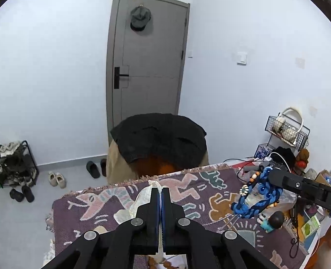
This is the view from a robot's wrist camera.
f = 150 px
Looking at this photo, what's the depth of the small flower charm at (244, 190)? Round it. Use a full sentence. Looking through the camera, the small flower charm at (244, 190) is about 6 inches away.
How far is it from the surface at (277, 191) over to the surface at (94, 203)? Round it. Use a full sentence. In the real scene, the surface at (277, 191) and the surface at (94, 203) are separated by 19 inches, point to point.
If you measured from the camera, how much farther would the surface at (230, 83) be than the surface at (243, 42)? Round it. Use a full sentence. The range offset of the surface at (230, 83) beyond the surface at (243, 42) is 9 inches.
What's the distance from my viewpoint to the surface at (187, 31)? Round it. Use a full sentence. In this image, the depth of the surface at (187, 31) is roughly 58 inches.
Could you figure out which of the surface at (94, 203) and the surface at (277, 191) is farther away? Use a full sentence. Between the surface at (94, 203) and the surface at (277, 191), the more distant from the lens is the surface at (94, 203).
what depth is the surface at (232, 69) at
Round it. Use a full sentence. The z-distance from the camera to the surface at (232, 69) is 42 inches.
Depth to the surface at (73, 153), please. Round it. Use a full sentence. The surface at (73, 153) appears at a camera distance of 61 inches.
